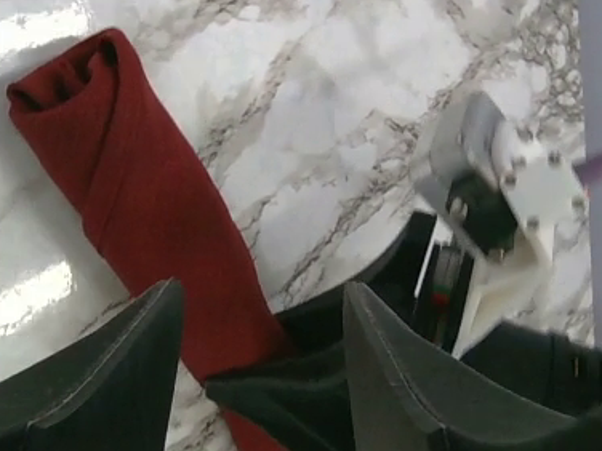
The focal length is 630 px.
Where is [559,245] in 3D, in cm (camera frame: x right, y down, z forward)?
(24.7, 1.9, 60.4)

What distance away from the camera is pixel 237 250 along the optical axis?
0.898ft

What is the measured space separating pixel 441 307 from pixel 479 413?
0.153m

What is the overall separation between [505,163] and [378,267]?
9.2cm

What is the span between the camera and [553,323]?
2.028 ft

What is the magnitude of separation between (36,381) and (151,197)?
0.163 meters

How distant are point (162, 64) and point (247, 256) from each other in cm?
9.2

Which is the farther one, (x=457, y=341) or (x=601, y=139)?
(x=601, y=139)

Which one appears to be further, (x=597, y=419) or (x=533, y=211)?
(x=533, y=211)

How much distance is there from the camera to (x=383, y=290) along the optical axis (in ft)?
0.841

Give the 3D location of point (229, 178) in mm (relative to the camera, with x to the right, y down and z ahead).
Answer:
(-35, -23, 307)

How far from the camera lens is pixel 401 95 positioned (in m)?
0.396

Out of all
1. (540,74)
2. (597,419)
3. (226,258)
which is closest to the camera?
(597,419)

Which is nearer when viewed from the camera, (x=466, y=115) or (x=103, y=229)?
(x=466, y=115)

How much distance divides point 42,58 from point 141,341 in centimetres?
17.0

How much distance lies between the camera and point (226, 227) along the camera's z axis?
268 mm

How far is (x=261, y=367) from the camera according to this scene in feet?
0.903

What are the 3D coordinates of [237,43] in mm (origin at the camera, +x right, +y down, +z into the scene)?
(-30, -88, 300)

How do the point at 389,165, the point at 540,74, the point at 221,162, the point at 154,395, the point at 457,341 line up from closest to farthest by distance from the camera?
the point at 154,395 < the point at 457,341 < the point at 221,162 < the point at 389,165 < the point at 540,74

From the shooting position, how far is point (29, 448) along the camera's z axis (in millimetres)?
60

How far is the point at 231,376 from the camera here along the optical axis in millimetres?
281

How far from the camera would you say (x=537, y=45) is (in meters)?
0.518

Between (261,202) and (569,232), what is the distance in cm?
40.6
